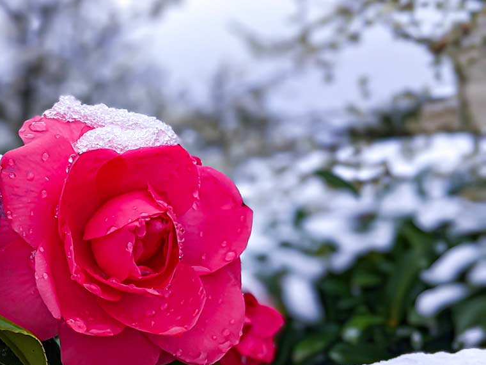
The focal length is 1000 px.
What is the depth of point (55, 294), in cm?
30.5
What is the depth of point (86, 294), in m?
0.316
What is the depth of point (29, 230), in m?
0.314
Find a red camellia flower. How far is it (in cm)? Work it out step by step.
Location: (110, 244)
Endpoints: (6, 154), (229, 348)
Span in pixels = sqrt((229 - 6)^2 + (348 - 154)^2) = 296 px
True span: about 9.5 cm
Depth = focal length * true span / span in pixels = 1000 * 9.5 / 296 = 32.1 cm
